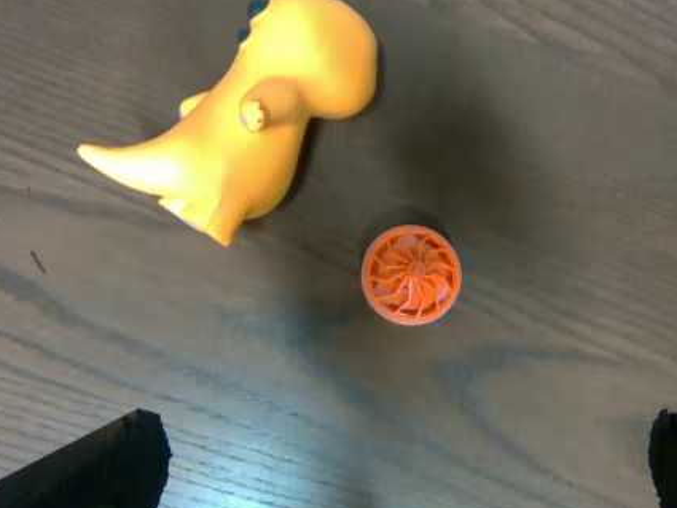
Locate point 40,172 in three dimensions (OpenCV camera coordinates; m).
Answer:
(-0.156, -0.043, 0.295)

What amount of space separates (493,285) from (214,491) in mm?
181

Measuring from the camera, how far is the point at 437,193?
0.968 ft

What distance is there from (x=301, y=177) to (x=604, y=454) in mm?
229

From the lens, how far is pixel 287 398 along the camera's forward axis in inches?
10.79

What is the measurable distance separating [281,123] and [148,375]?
5.70 inches

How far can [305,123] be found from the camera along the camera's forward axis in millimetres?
260

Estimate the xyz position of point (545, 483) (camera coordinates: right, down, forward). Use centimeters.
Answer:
(11.2, 12.4, 26.6)

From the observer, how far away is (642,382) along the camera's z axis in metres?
0.276

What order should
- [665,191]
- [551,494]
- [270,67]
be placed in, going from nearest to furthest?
[270,67]
[551,494]
[665,191]

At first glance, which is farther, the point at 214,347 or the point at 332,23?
the point at 214,347

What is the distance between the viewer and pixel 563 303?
284mm

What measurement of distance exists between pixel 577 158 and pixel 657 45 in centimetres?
10.3

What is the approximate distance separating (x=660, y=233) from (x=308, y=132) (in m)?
0.220

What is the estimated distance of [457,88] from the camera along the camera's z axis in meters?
0.307

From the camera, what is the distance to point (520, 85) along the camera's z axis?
1.013 ft

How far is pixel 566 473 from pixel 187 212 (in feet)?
0.777

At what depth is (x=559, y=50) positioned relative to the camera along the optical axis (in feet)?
1.029

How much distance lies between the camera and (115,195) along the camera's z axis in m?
0.293

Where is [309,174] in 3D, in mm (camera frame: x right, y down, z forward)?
(-15, -45, 296)

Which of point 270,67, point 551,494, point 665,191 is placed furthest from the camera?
point 665,191

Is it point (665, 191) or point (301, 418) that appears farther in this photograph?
point (665, 191)

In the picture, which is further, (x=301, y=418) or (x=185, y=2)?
(x=185, y=2)
